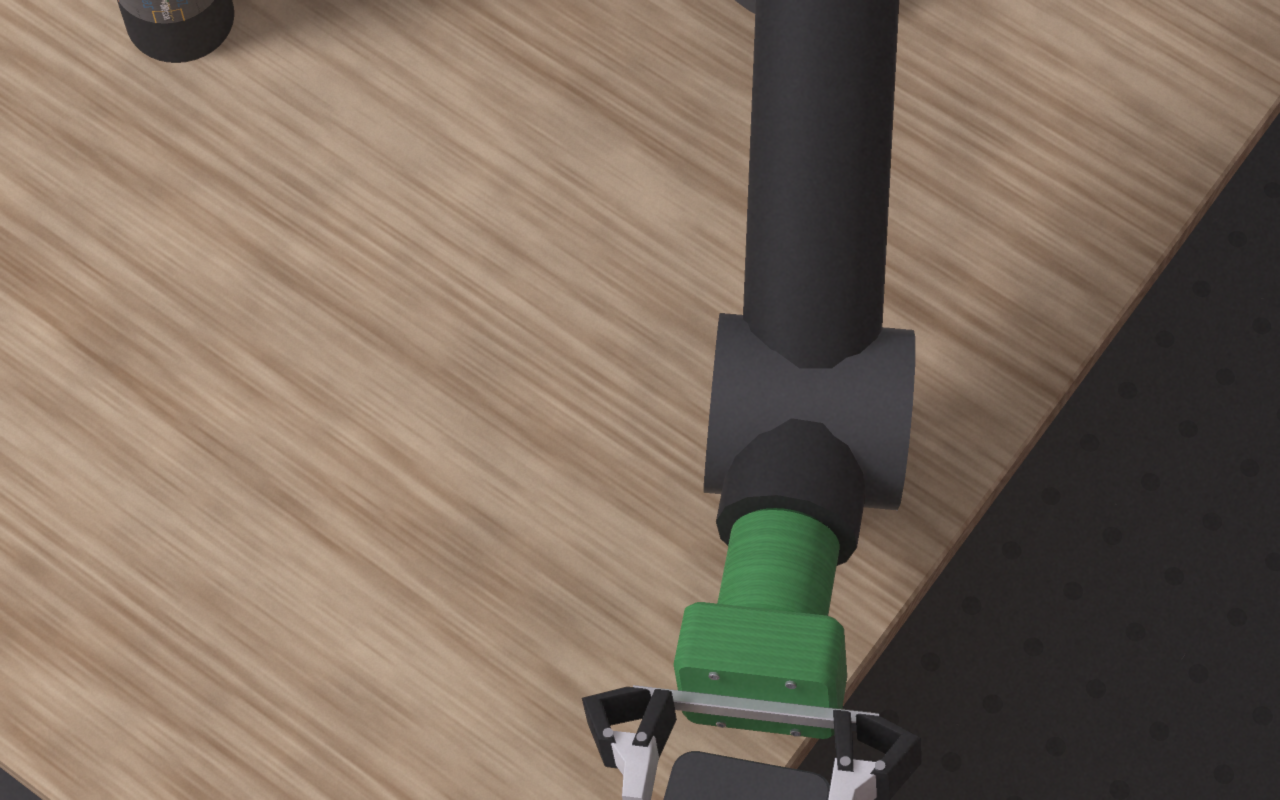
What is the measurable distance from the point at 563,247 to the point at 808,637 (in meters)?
0.324

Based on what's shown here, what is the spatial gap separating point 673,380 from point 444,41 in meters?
0.239

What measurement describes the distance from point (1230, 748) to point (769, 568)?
2.792ft

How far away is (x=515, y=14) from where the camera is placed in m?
1.465

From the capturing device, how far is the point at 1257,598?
78.12 inches

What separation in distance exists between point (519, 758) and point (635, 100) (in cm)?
37.3

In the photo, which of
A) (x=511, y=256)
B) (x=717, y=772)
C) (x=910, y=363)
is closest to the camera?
(x=717, y=772)

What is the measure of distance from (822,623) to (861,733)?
5.2cm

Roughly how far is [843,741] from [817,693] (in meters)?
0.025

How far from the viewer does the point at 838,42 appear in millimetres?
1203

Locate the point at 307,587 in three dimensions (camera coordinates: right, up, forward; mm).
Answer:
(-166, -93, 1326)

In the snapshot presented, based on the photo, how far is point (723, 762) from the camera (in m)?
1.161

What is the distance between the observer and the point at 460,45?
1.457 metres

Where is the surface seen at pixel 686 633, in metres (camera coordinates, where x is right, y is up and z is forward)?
(0.020, -0.103, 1.173)

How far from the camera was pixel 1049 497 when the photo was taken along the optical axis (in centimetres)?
201.8

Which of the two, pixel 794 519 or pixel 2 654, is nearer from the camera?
pixel 794 519

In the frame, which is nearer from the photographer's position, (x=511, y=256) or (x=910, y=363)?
(x=910, y=363)

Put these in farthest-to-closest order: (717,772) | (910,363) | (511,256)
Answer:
1. (511,256)
2. (910,363)
3. (717,772)

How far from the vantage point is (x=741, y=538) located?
121.0 cm

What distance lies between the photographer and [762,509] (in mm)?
1216

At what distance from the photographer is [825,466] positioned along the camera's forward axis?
1217 millimetres

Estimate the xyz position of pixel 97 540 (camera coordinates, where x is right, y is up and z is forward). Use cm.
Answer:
(-27.2, -7.0, 133.7)
